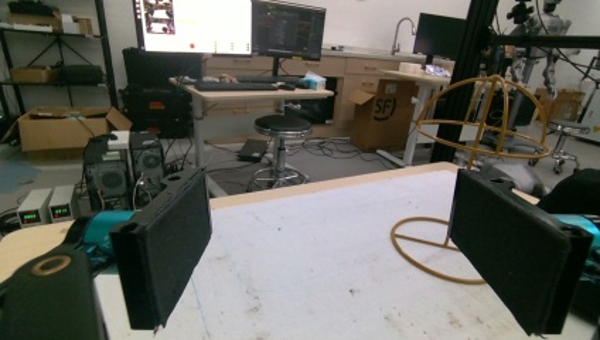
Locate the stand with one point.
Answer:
(487,128)

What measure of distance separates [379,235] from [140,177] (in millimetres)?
1374

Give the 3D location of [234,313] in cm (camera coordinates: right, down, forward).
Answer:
(-7.1, 15.5, 33.0)

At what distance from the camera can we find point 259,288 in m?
0.367

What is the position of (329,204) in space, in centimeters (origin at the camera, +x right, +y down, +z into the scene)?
(5.3, 6.4, 57.1)

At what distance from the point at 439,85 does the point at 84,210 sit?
260.3 cm

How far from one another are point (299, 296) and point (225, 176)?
1869 millimetres

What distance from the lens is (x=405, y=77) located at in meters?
2.503

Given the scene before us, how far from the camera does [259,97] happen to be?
5.144 feet

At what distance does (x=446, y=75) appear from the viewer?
2597mm

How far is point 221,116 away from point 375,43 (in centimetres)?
197.9

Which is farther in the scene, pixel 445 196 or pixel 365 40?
pixel 365 40

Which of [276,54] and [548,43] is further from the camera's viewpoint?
[276,54]

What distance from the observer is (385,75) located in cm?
305.0

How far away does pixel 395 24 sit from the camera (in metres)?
3.451

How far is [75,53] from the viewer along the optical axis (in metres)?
2.578

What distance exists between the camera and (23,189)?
1.796m

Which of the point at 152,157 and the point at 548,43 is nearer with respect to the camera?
the point at 548,43
